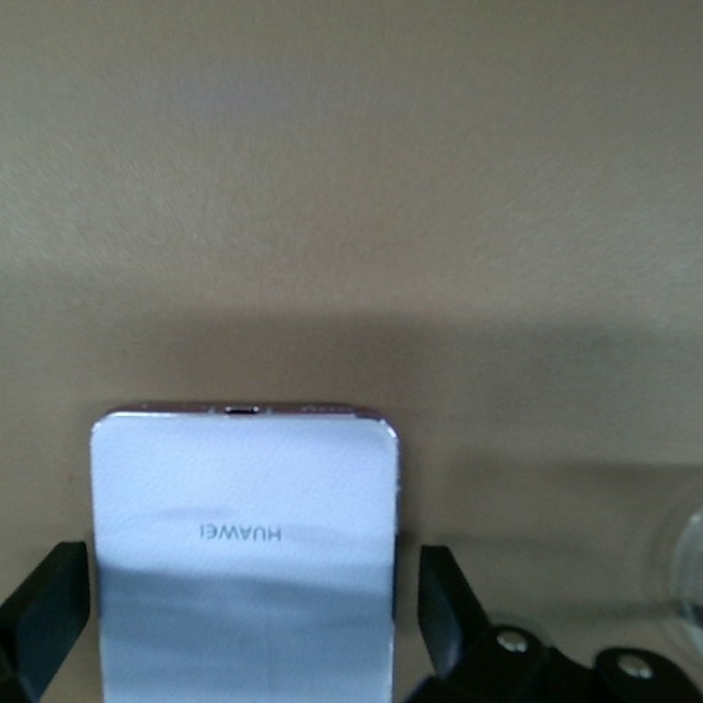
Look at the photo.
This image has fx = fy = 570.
**Question:** Give me the fingertip distance to the phone at [242, 557].
**Answer:** Around 1.0 inches

